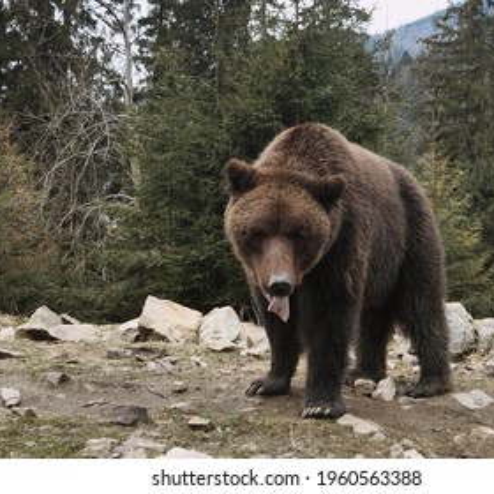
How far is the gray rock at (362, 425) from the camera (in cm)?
426.6
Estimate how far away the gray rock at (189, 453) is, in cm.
351.9
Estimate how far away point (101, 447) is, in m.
3.658
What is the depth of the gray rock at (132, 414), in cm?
415.6
